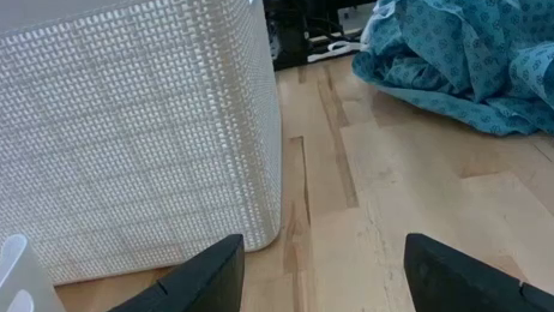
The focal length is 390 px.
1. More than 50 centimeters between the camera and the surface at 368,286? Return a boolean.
False
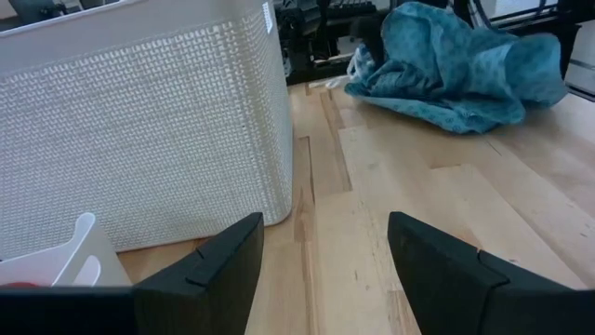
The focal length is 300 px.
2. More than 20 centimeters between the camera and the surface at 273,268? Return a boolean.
True
